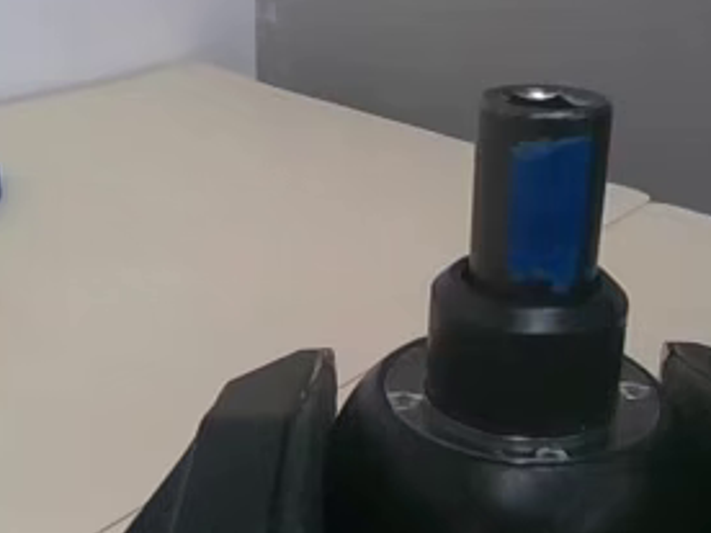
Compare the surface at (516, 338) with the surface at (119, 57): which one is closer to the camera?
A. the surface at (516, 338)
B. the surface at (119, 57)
A.
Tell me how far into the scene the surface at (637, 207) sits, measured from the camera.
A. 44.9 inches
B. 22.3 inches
B.
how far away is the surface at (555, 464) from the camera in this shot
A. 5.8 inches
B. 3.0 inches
B.
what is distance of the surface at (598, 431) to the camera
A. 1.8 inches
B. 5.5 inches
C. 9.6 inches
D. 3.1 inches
D.
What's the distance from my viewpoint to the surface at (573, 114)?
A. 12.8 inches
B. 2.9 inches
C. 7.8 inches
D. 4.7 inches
B.
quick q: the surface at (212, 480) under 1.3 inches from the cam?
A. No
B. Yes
A.
